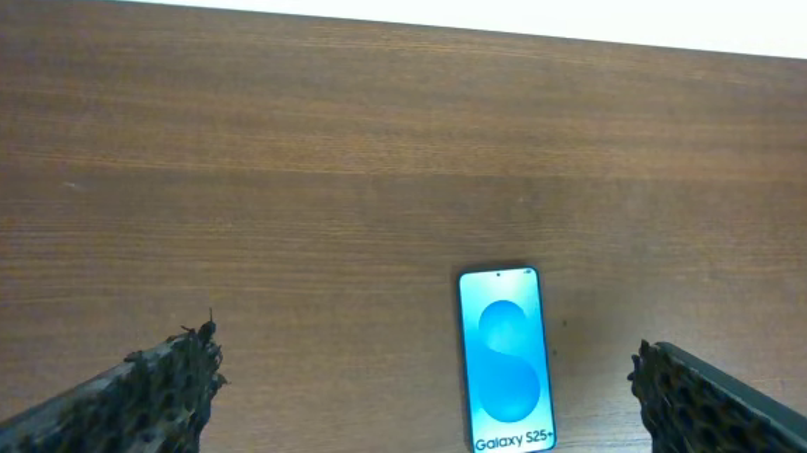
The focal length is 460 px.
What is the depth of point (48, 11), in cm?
38.0
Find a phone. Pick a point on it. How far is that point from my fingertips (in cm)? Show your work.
Where the fingertips would meet: pixel (430, 362), depth ≈ 9.5 cm
Phone: pixel (504, 335), depth ≈ 39.9 cm
Ahead = object depth - fingertip depth = 39.9 - 9.5 = 30.4 cm
Right of the fingertips ≈ 6.2 cm
Down from the fingertips ≈ 8.4 cm
Total distance = √(ahead² + right² + down²) = √(30.4² + 6.2² + 8.4²) = 32.1 cm
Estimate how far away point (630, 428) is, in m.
0.417
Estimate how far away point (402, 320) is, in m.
0.394
